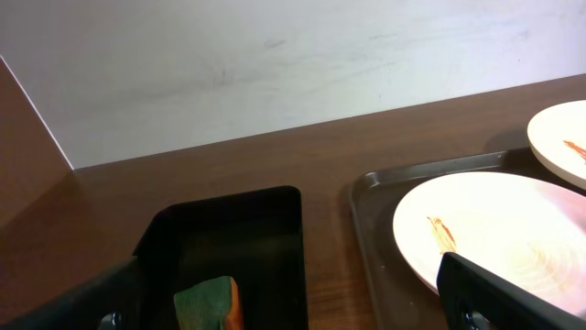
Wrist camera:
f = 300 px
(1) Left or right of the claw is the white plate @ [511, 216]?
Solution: From what I can see, right.
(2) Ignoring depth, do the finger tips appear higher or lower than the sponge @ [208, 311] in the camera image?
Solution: In the camera image, the finger tips appear higher than the sponge @ [208, 311].
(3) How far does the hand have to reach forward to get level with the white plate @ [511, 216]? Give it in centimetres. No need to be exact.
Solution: About 18 cm along the axis.
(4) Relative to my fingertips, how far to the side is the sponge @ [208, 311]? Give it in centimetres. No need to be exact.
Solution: That's 7 cm left.
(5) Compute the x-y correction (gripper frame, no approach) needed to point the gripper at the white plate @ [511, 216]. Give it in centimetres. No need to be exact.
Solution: Shift 23 cm right and 11 cm down.
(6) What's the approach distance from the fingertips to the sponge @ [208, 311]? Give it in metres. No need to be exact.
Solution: About 0.10 m along the axis.
